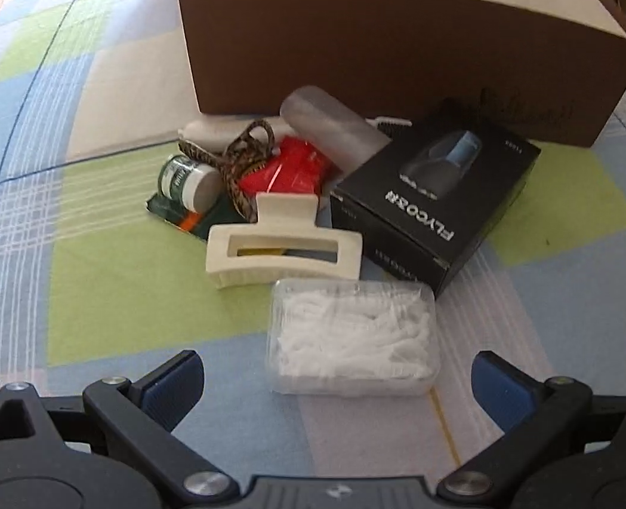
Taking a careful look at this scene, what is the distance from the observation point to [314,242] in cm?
25.0

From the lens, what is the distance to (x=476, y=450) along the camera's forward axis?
0.21 meters

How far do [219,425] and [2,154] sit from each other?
31.9 cm

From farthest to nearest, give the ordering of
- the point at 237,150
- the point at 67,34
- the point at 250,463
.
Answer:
the point at 67,34 > the point at 237,150 > the point at 250,463

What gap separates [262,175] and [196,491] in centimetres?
23.5

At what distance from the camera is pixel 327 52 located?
0.29 m

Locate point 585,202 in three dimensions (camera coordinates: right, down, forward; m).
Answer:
(0.213, -0.040, 0.301)

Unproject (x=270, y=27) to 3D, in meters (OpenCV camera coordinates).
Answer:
(-0.031, -0.152, 0.271)

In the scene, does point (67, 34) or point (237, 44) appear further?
point (67, 34)

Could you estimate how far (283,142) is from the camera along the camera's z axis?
0.30 metres

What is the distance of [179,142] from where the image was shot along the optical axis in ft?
1.04

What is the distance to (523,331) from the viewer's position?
246mm

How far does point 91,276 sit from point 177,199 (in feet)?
0.26

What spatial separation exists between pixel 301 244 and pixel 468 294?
106mm

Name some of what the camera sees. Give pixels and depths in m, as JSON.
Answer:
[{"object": "red packet", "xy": [288, 169], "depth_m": 0.279}, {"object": "brown box", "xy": [395, 46], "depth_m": 0.277}, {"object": "frosted tube", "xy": [330, 127], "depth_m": 0.287}, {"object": "small green-labelled bottle", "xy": [184, 178], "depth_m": 0.275}, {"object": "black shaver box", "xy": [437, 202], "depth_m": 0.242}, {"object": "checked tablecloth", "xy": [49, 202], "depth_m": 0.303}]

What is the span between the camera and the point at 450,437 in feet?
0.70

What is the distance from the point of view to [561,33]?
0.804 feet

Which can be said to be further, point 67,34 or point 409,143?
point 67,34
